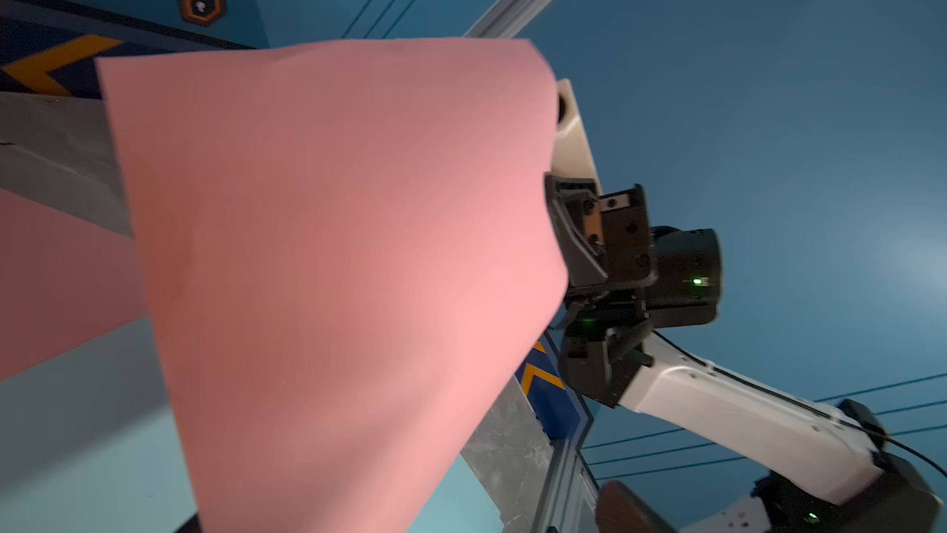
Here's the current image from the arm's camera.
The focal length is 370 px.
- the pink paper at (21, 281) sideways distance from gripper: 292 mm left
